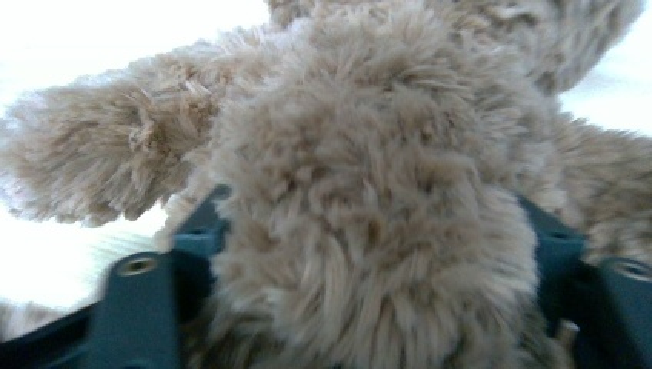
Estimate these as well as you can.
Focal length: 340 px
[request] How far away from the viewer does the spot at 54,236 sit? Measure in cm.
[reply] 18.1 centimeters
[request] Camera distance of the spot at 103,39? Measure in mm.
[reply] 229 millimeters
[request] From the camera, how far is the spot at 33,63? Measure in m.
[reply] 0.231 meters
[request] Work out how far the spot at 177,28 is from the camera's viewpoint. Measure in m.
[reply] 0.224 meters
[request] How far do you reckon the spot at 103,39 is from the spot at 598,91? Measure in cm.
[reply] 30.4 centimeters
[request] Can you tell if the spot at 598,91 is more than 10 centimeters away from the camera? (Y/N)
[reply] Y
